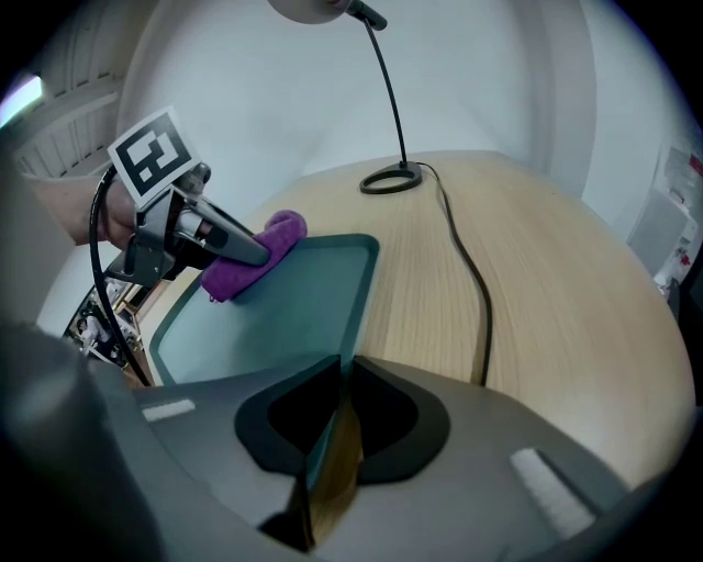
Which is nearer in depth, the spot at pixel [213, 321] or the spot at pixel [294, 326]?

the spot at pixel [294, 326]

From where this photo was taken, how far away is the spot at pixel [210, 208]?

about 14.3 cm

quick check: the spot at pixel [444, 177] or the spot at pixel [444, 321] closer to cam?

the spot at pixel [444, 321]

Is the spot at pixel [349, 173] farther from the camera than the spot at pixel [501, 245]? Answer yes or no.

yes

